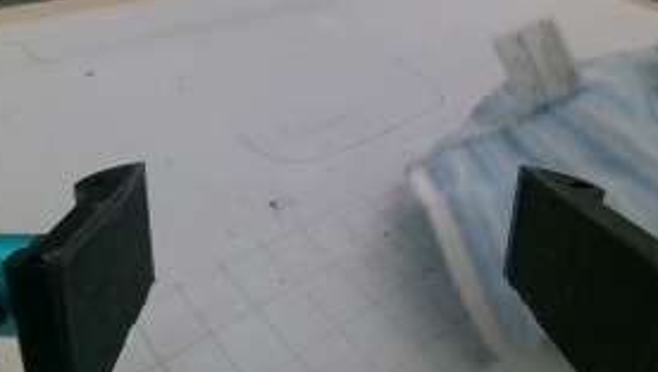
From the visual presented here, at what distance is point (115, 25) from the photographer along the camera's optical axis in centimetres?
35.1

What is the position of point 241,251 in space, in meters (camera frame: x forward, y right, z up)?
(0.210, -0.036, -0.027)

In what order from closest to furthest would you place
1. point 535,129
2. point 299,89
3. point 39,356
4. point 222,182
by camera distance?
point 39,356 < point 535,129 < point 222,182 < point 299,89

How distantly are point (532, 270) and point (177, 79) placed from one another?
0.259 meters

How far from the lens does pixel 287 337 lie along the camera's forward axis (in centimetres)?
18.3

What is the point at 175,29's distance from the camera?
0.357 metres

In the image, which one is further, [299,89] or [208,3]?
[208,3]

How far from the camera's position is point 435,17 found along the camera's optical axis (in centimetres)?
44.3

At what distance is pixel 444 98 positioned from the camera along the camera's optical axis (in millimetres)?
335

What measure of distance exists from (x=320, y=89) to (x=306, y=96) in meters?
0.013

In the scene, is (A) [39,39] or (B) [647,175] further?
(A) [39,39]

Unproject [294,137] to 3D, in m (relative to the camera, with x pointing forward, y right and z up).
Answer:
(0.277, -0.019, 0.027)

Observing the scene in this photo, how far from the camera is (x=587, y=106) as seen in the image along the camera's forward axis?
0.715 ft

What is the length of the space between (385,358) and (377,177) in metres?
0.101

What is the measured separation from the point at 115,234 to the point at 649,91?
229mm

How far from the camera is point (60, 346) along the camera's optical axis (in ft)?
0.211

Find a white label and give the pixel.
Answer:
[535, 56]

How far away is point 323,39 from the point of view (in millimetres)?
379
